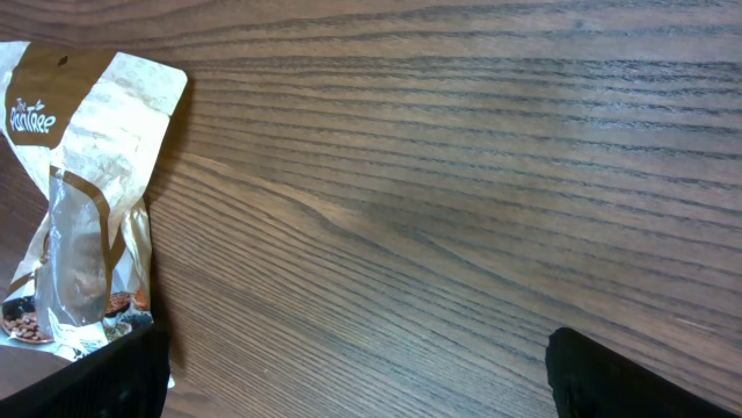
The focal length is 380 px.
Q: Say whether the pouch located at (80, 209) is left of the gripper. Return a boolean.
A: True
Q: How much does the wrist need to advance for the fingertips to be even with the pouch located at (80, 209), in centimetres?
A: 11.9 centimetres
